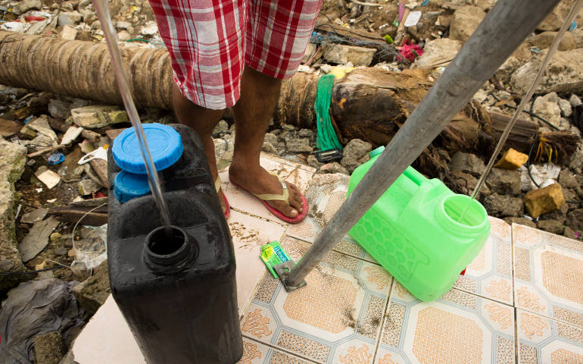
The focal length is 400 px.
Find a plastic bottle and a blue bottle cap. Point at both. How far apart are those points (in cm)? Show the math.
Plastic bottle: at (421, 230), depth ≈ 80.0 cm
Blue bottle cap: at (156, 144), depth ≈ 63.1 cm
Difference in the image plane ≈ 50.1 cm
Depth difference = 80.0 - 63.1 = 16.9 cm
Straight-line distance = sqrt(difference in the image plane^2 + depth difference^2) = sqrt(50.1^2 + 16.9^2) = 52.9 cm
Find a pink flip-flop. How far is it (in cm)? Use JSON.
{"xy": [281, 198], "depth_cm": 99.7}
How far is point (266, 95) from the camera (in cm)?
89.2
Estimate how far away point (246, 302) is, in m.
0.85
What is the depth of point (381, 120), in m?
1.27
